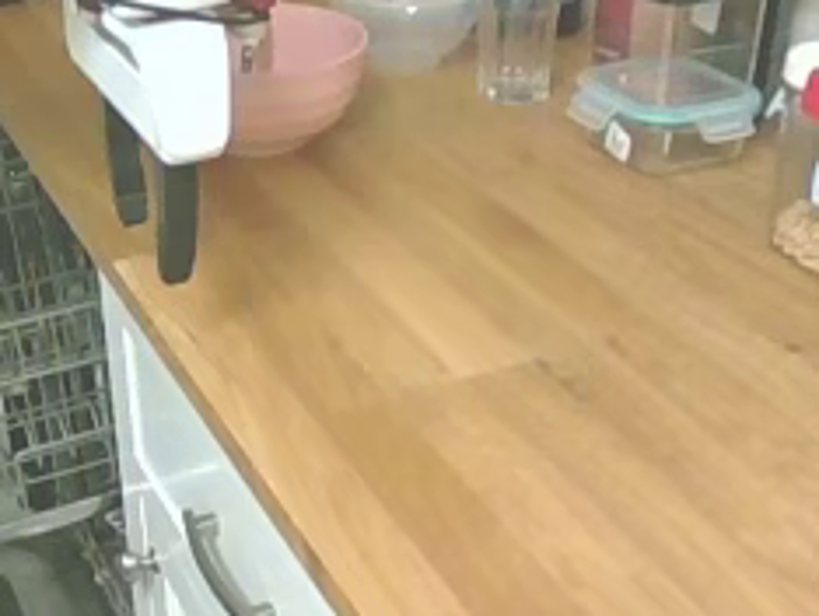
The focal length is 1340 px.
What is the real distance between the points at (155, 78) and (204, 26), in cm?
3.9
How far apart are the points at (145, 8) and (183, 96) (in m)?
0.049
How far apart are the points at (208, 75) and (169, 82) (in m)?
0.022
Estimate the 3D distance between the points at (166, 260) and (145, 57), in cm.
15.0
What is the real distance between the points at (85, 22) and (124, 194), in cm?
11.5
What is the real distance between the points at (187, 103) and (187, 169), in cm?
6.8
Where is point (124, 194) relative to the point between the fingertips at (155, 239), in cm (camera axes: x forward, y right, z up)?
2.1, -2.4, 3.1
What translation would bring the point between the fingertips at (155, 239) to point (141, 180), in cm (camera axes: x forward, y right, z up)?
2.2, -1.3, 4.0
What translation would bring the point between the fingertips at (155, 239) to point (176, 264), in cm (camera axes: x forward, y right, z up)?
-4.1, 1.9, -1.7
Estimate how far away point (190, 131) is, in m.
0.722
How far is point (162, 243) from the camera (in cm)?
80.1
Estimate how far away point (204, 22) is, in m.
0.714
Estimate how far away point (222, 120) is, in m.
0.728
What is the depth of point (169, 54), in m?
0.704
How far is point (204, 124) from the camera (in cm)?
72.4
